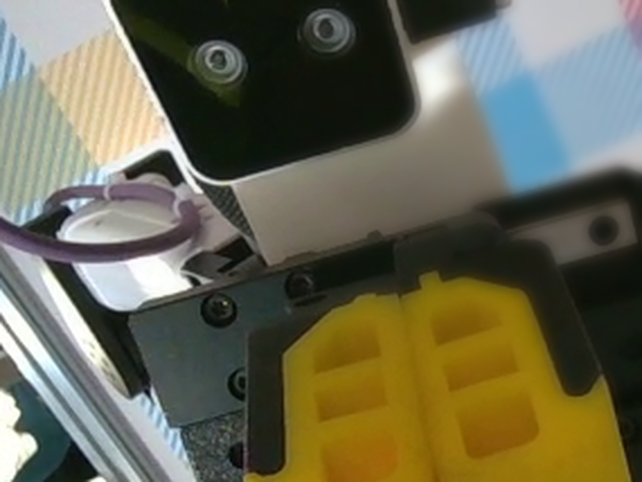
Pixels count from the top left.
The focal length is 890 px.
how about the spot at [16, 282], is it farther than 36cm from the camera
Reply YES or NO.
YES

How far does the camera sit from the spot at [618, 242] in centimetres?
17

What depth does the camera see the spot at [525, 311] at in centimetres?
13

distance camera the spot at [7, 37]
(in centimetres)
75

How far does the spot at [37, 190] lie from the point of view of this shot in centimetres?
78

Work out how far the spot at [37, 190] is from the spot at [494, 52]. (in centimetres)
39

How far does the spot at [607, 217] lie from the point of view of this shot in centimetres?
17

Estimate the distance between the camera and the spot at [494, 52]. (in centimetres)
72

